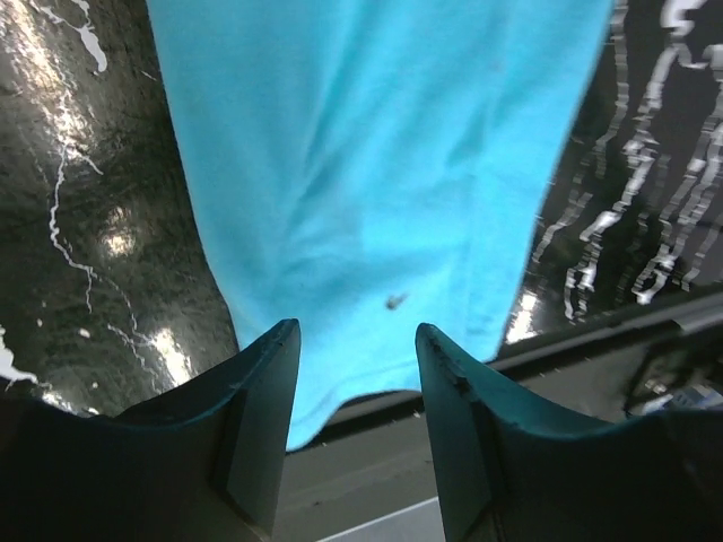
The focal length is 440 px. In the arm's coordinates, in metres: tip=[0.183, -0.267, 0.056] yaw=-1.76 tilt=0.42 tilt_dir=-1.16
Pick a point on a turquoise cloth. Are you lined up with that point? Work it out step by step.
Turquoise cloth: at (369, 143)
Where the gripper would land: (324, 266)
Gap right in the picture ≈ 0.019 m
Gap up in the picture ≈ 0.048 m
Picture right, in the arm's axes = (cos(yaw), sin(yaw)) = (cos(-1.76), sin(-1.76)) = (-0.188, -0.982)
Picture up, in the arm's axes = (-sin(yaw), cos(yaw)) = (0.982, -0.188)
Move = gap right × picture right + gap up × picture up = 0.019 × (-0.188, -0.982) + 0.048 × (0.982, -0.188) = (0.044, -0.028) m
Target = tip + move = (0.183, -0.267) + (0.044, -0.028) = (0.227, -0.295) m
Distance to move = √(0.044² + (-0.028)²) = 0.052 m
Lined up (within 0.02 m)? 0.052 ≥ 0.02, so no
